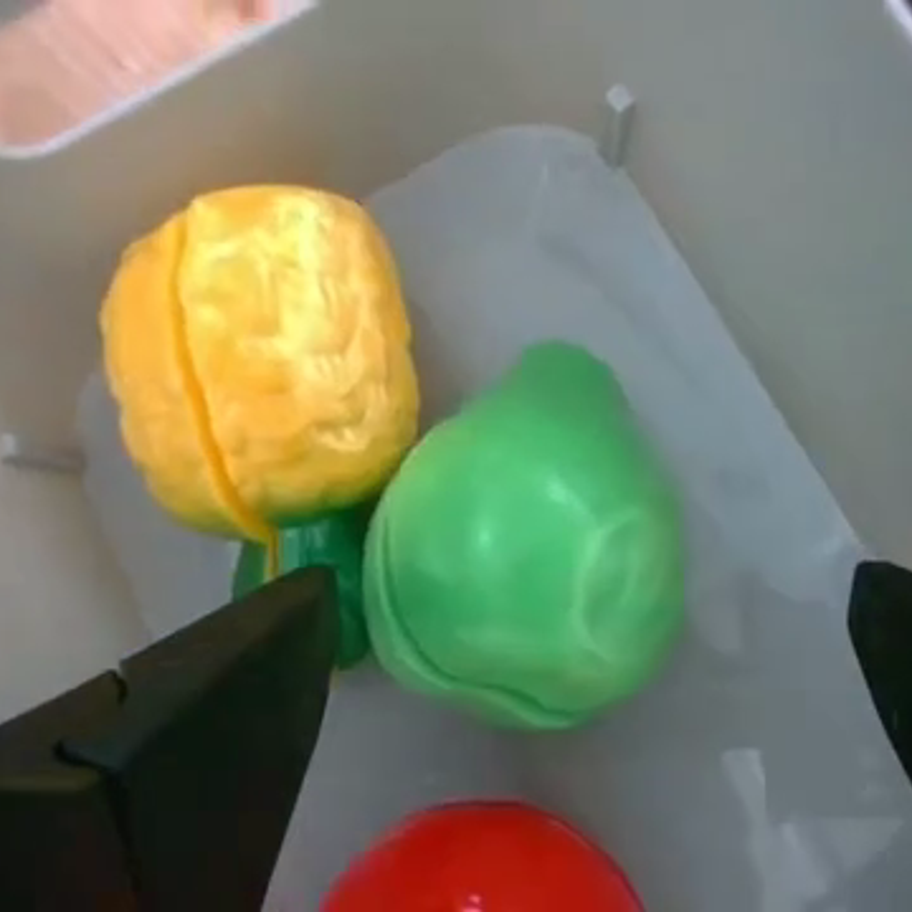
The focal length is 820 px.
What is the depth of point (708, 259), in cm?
14.6
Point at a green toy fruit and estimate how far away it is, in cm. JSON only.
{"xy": [525, 553], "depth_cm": 10.3}
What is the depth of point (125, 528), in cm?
15.6
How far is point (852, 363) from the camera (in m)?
0.12
